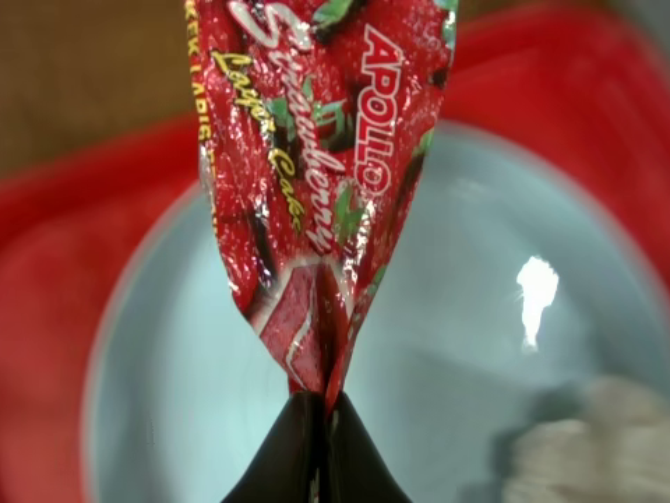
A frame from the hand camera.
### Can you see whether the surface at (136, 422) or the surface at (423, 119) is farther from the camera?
The surface at (136, 422).

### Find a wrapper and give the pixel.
(314, 182)

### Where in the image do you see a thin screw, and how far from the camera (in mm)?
Thin screw not found.

